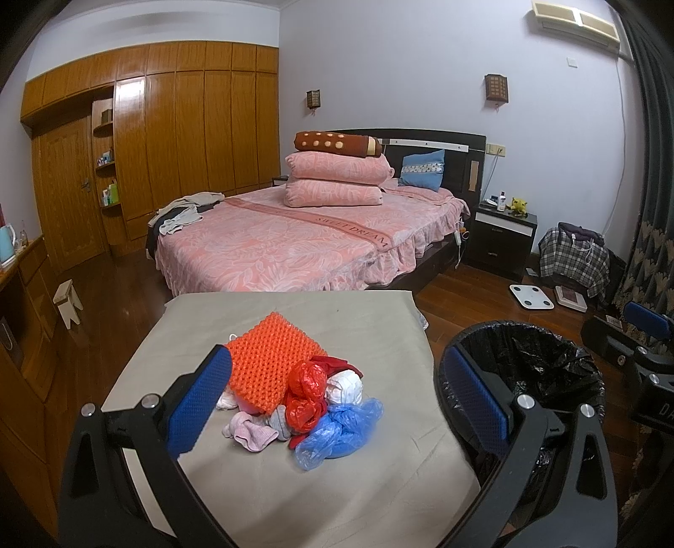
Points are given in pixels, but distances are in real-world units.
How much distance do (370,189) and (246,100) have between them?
8.547 ft

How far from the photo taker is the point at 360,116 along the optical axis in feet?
7.857

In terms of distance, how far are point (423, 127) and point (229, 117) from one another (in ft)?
7.829

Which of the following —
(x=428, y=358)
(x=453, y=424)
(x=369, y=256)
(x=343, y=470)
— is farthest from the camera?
(x=369, y=256)

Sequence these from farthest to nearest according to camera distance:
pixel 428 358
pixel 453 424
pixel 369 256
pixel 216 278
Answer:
pixel 369 256 > pixel 216 278 > pixel 428 358 > pixel 453 424

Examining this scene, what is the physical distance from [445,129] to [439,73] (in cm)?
57.7

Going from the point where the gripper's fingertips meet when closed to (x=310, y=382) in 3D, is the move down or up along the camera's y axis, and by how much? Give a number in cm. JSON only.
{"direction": "down", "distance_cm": 8.8}

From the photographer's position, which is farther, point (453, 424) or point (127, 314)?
point (127, 314)

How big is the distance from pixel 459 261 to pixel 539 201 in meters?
0.878

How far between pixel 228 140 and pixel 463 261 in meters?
3.045

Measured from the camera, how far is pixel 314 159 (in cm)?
140.6

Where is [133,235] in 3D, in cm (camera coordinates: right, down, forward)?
(-236.1, -47.6, 225.9)

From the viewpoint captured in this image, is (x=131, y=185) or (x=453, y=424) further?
(x=131, y=185)

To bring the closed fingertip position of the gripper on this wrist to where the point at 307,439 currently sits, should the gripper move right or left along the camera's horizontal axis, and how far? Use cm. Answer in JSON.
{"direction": "left", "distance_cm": 3.5}

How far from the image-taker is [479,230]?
5.567ft

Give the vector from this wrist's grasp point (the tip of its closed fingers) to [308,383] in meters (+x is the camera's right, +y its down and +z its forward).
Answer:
(-0.035, 0.089, 0.153)

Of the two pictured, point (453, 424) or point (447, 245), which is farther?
point (447, 245)

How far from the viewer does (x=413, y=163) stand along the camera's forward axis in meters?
2.018

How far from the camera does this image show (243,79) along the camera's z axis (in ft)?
8.316

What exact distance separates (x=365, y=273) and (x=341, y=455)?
0.822 meters

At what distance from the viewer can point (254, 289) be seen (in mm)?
716

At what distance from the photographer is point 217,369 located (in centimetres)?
9.4

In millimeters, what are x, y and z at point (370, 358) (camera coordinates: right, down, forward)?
(52, 136, 418)

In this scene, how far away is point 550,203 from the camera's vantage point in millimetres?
1481

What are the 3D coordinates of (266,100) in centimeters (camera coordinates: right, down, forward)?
(-102.3, -248.1, 292.2)

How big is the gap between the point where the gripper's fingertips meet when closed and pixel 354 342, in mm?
337

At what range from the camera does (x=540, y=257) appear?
1.537m
